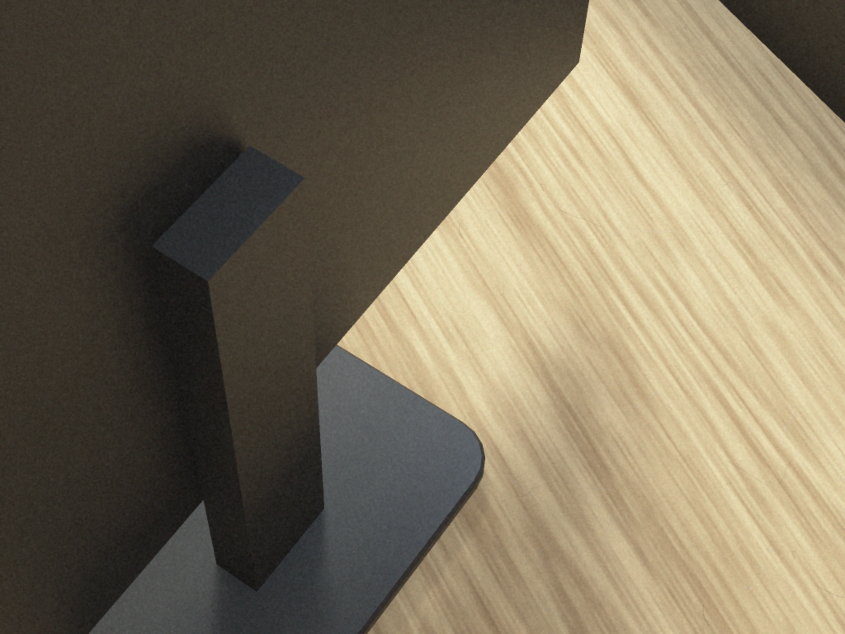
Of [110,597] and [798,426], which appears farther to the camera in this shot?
[798,426]

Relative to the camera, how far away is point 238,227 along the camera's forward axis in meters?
0.548

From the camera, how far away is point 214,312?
1.813ft

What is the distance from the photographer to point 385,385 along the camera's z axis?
0.827 meters

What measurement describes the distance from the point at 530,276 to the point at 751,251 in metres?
0.128

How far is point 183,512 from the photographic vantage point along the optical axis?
0.700 m

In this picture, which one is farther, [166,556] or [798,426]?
[798,426]

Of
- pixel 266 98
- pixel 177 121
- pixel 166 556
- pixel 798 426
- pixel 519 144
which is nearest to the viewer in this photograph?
pixel 177 121

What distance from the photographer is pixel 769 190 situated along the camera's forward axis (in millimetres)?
917

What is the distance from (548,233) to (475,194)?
1.93 inches

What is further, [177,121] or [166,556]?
[166,556]

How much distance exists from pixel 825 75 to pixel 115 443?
1.737 ft

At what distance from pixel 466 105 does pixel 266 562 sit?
0.782ft

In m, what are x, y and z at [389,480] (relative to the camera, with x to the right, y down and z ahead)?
(-0.017, 0.083, 0.797)

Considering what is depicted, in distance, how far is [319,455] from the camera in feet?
2.419

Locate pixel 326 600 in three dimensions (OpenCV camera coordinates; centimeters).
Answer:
(-4.7, 13.8, 76.1)

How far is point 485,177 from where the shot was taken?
916 mm

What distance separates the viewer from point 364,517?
0.785 meters

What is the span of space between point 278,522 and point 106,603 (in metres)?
0.094

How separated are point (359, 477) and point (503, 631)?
0.349 ft

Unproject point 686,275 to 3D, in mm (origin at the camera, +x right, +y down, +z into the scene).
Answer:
(149, -23, 882)

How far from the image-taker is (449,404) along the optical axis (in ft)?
2.734

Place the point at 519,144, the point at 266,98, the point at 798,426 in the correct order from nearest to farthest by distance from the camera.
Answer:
the point at 266,98 < the point at 798,426 < the point at 519,144
